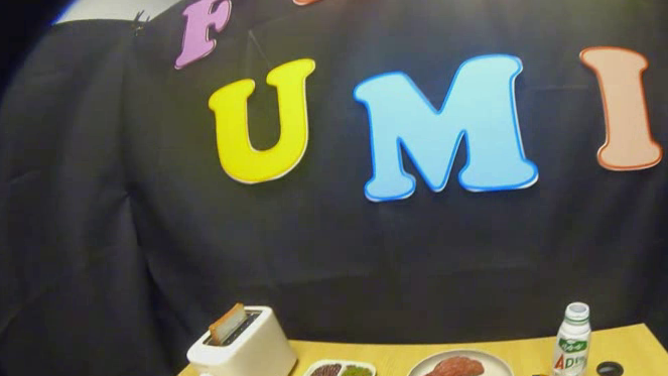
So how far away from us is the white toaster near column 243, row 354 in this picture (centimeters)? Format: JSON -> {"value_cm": 53}
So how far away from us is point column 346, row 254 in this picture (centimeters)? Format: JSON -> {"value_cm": 71}
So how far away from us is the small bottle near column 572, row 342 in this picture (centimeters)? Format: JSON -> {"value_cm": 32}
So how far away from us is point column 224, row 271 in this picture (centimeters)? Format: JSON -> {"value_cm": 85}
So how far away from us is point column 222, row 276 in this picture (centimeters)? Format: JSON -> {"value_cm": 86}
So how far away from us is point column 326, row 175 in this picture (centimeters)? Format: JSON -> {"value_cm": 72}
